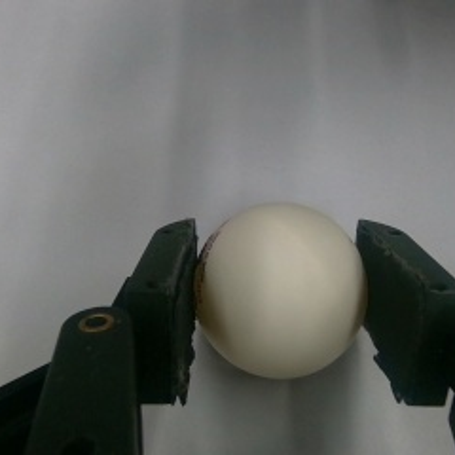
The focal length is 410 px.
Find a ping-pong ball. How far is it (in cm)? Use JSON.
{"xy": [281, 279], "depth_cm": 7.0}
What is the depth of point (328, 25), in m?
0.16
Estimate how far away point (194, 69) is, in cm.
15.1
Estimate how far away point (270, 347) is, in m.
0.07
